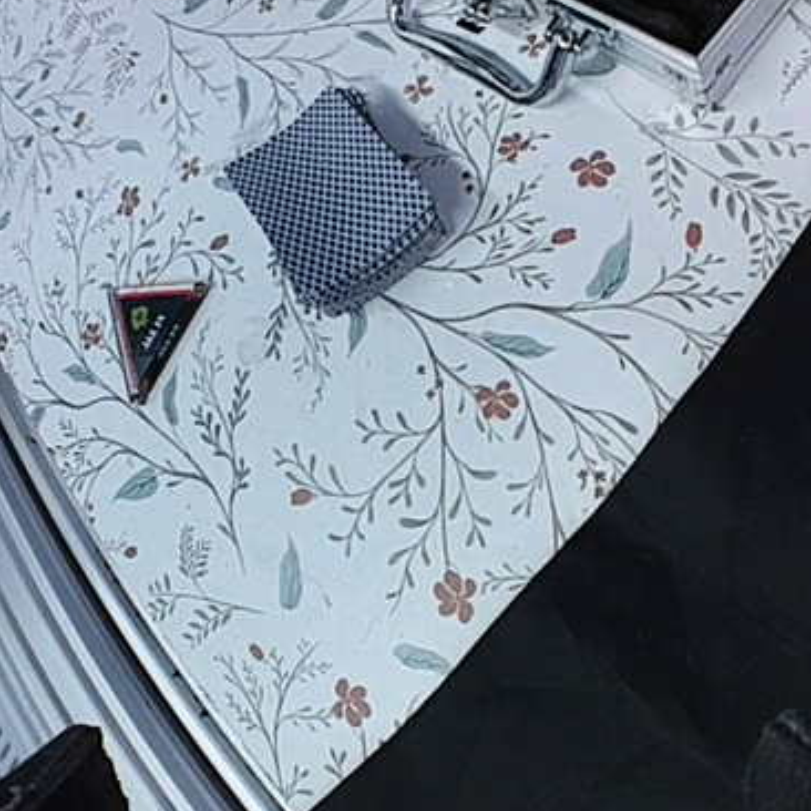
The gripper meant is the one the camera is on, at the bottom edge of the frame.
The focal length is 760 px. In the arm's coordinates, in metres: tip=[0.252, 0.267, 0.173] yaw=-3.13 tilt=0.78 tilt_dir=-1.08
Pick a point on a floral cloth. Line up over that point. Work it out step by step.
Floral cloth: pixel (329, 499)
Going straight down, the gripper lands at: (636, 640)
Offset right in the image ≈ -0.119 m
Offset up in the image ≈ 0.055 m
Image right, in the arm's axes = (cos(yaw), sin(yaw)) = (cos(-3.13), sin(-3.13)) = (-1.000, -0.012)
Image up, in the arm's axes = (-sin(yaw), cos(yaw)) = (0.012, -1.000)
Move = offset right · image right + offset up · image up = -0.119 · (-1.000, -0.012) + 0.055 · (0.012, -1.000) = (0.120, -0.054) m
Goal = tip + move = (0.252, 0.267) + (0.120, -0.054) = (0.372, 0.213) m
Length of the move = √(0.120² + (-0.054)²) = 0.132 m
Lined up to begin with (within 0.02 m)? 0.132 ≥ 0.02, so no
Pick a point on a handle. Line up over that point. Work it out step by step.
Handle: pixel (566, 34)
Going straight down, the gripper lands at: (636, 640)
Offset right in the image ≈ 0.001 m
Offset up in the image ≈ 0.218 m
Image right, in the arm's axes = (cos(yaw), sin(yaw)) = (cos(-3.13), sin(-3.13)) = (-1.000, -0.012)
Image up, in the arm's axes = (-sin(yaw), cos(yaw)) = (0.012, -1.000)
Move = offset right · image right + offset up · image up = 0.001 · (-1.000, -0.012) + 0.218 · (0.012, -1.000) = (0.002, -0.218) m
Goal = tip + move = (0.252, 0.267) + (0.002, -0.218) = (0.254, 0.049) m
Length of the move = √(0.002² + (-0.218)²) = 0.218 m
Lined up to begin with (within 0.02 m)? 0.218 ≥ 0.02, so no
